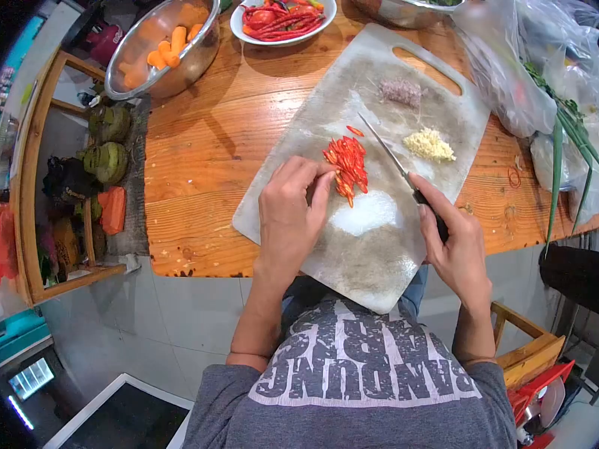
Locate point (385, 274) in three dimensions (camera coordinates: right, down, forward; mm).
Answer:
(109, 64, 277)

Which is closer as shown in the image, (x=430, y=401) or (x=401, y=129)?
(x=430, y=401)

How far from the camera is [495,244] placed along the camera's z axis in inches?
10.36

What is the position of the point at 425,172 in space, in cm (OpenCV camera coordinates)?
(16.5, -6.9, 26.4)

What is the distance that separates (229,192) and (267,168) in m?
0.064

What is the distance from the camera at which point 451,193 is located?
10.27 inches

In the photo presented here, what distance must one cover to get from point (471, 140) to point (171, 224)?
0.468 metres

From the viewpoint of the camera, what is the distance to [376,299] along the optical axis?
0.279 m

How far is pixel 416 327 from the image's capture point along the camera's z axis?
0.240 metres

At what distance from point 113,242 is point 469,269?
142.0 cm

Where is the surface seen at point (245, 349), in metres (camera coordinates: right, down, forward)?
(-0.078, 0.173, 0.280)

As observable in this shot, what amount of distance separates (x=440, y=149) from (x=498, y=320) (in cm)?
117.2

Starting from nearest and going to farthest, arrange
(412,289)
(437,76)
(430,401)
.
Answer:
(430,401), (437,76), (412,289)

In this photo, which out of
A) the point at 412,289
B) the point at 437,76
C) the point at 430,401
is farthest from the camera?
the point at 412,289

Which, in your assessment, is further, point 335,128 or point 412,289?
point 412,289

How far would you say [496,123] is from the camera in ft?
0.806

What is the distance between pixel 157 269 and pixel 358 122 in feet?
1.220

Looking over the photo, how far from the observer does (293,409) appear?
0.151 meters

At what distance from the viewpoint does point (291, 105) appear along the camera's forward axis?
0.284 m

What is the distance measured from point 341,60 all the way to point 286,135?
142 millimetres

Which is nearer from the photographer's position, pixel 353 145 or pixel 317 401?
pixel 317 401

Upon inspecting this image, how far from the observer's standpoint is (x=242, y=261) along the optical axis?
305 mm

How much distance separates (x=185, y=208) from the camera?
1.015 ft
